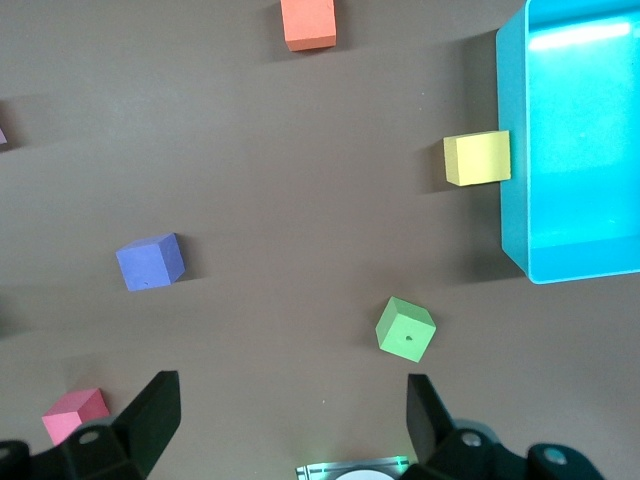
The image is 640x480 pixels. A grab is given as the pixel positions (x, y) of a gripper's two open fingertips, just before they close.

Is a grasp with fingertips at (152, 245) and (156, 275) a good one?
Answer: No

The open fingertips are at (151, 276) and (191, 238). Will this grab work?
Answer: No

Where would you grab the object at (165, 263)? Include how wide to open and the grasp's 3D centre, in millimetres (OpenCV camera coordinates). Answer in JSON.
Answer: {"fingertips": [[149, 230], [158, 289]], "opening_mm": 90, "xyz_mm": [-239, 27, 548]}

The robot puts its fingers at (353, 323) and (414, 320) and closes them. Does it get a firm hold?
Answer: No

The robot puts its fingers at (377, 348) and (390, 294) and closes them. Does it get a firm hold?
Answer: Yes

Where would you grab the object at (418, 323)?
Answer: [[374, 337], [434, 317]]

